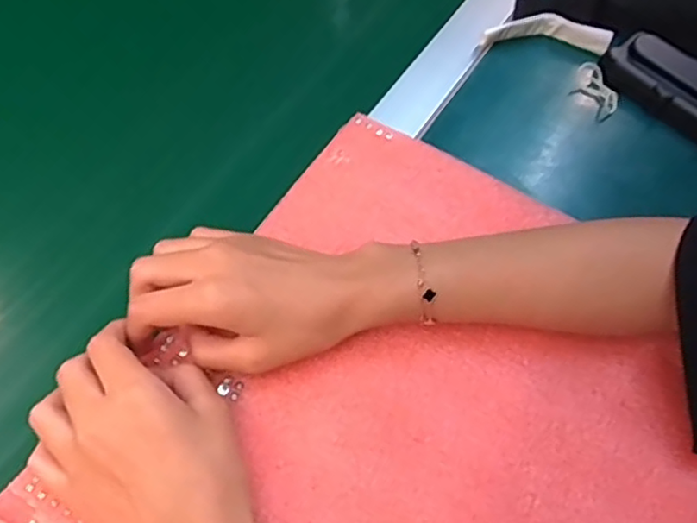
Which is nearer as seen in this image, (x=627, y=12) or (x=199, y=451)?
(x=199, y=451)

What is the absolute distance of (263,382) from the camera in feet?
1.145

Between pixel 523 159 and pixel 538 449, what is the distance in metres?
0.197

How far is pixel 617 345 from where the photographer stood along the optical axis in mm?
356

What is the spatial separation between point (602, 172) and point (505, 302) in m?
0.157

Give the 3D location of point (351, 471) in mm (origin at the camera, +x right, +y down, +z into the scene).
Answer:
(2, 107, 325)

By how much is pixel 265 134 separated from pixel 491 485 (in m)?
1.102

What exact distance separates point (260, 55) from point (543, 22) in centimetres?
81.7

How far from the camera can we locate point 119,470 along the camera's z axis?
0.946ft

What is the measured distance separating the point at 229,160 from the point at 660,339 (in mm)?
1101

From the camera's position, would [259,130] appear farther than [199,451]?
Yes

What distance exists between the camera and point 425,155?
1.365 feet

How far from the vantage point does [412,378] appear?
35.0 cm

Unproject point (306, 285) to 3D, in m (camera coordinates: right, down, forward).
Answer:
(-0.021, 0.012, 0.331)

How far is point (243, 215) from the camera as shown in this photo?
1.458m

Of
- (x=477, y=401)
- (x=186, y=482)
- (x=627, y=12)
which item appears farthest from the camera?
(x=627, y=12)

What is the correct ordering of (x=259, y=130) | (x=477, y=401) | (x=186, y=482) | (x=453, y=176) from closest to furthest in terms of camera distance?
(x=186, y=482)
(x=477, y=401)
(x=453, y=176)
(x=259, y=130)

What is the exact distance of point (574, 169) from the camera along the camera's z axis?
1.405ft

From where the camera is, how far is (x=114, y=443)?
29.0 centimetres

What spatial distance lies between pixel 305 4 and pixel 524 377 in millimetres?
1013

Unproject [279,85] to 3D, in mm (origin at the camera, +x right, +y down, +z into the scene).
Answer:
(-134, -346, 1257)

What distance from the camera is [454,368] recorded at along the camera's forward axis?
1.156 feet
